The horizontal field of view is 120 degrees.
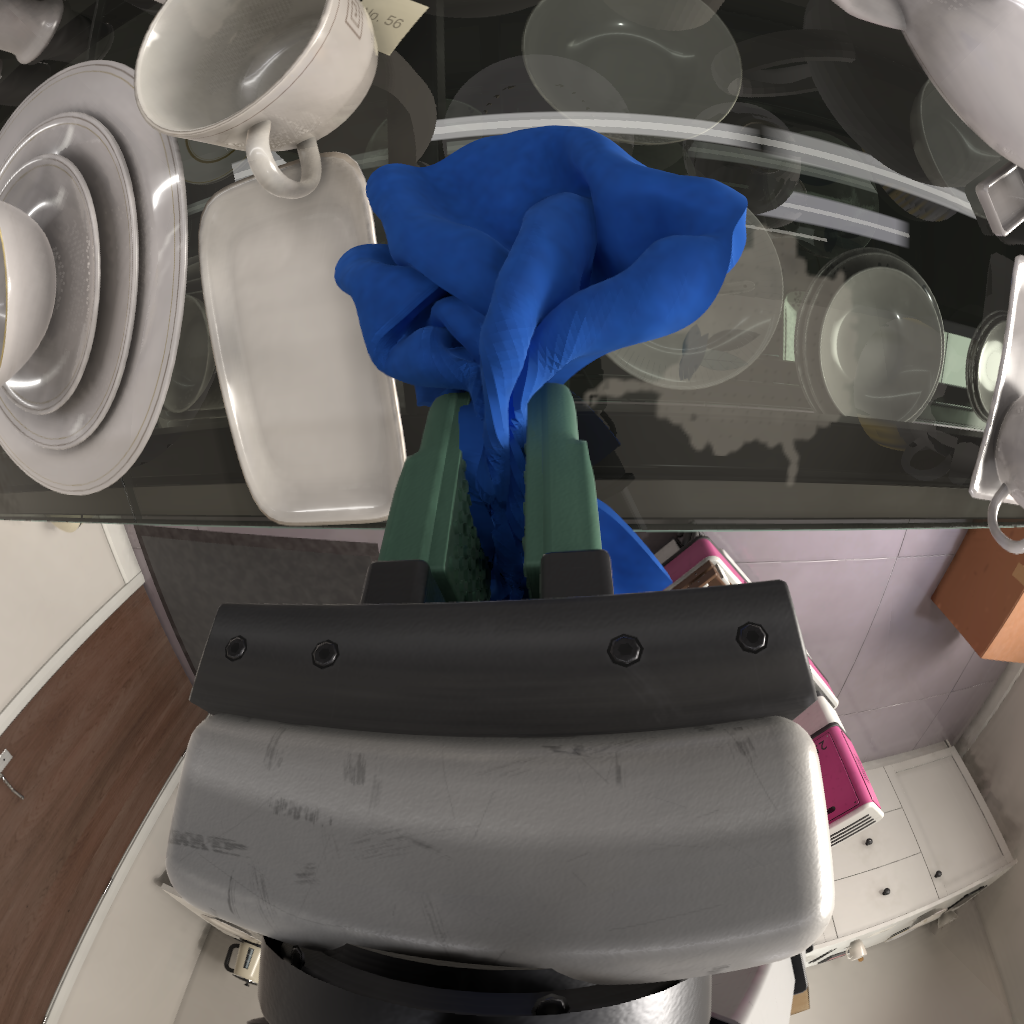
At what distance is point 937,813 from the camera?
1.386 meters

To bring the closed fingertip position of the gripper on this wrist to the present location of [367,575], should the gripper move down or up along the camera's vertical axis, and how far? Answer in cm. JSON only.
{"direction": "down", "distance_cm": 2.9}

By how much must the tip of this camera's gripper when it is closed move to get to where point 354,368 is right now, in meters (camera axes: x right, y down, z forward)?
(-0.071, -0.047, 0.077)

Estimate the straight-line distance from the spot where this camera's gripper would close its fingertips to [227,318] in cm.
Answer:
17.0

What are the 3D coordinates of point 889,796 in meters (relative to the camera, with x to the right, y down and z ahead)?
(1.810, 1.364, 1.565)

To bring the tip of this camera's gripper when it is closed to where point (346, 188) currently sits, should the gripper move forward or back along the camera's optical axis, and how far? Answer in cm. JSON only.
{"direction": "forward", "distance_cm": 3.7}

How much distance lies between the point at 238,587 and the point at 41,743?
98.8 cm

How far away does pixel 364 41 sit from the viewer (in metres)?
0.114

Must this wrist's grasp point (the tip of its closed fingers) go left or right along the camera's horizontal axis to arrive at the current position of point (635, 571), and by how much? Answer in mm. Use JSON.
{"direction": "right", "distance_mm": 42}

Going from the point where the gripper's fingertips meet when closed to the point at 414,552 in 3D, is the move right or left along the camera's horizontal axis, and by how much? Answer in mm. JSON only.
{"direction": "left", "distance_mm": 17}

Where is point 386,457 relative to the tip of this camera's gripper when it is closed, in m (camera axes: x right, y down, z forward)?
(-0.059, -0.007, 0.094)

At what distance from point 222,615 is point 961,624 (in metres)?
1.994

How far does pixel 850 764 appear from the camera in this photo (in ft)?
3.209

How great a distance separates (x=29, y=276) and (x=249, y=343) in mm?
136

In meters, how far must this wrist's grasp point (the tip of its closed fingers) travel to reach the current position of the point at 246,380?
0.161

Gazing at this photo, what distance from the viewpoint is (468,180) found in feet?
0.417

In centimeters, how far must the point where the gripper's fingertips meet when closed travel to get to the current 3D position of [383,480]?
11.6

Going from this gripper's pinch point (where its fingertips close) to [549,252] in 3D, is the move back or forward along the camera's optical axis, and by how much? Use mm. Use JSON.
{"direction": "back", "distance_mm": 34}

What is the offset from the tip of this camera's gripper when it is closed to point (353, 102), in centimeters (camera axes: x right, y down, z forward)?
(-6.3, -14.5, 0.9)

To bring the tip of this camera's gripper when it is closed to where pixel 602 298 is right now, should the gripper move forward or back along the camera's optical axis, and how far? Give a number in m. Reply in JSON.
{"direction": "back", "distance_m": 0.038}
